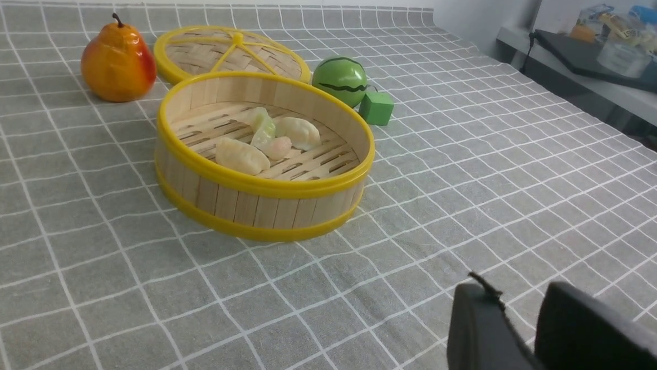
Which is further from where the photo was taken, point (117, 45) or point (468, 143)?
point (468, 143)

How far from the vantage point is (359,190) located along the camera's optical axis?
1.689 feet

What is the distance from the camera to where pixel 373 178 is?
24.93 inches

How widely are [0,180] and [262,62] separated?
0.381 m

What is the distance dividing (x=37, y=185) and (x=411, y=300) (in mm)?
360

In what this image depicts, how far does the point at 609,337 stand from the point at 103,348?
33.9 cm

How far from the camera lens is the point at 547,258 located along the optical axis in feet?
1.914

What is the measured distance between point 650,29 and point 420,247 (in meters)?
1.053

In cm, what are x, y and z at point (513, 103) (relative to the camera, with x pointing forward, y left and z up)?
(98.7, -35.9, 15.8)

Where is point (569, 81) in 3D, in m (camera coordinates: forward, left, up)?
(1.276, -0.602, 0.258)

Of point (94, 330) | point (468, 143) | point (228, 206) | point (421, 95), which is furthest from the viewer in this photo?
point (421, 95)

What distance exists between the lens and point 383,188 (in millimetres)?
620

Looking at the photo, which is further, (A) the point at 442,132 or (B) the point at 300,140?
(A) the point at 442,132

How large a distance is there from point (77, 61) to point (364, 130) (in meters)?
0.399

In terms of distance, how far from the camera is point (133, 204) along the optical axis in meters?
0.472

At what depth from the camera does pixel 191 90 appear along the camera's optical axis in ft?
1.822

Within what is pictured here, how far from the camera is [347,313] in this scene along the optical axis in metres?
0.435

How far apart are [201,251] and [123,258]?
2.56 inches

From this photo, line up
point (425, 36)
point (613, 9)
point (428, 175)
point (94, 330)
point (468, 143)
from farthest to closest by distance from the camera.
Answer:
point (613, 9) → point (425, 36) → point (468, 143) → point (428, 175) → point (94, 330)

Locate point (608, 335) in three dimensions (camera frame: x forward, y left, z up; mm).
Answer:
(94, -52, -28)

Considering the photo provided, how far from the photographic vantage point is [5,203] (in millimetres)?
429

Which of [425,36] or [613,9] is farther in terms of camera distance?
[613,9]

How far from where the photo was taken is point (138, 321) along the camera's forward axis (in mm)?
372
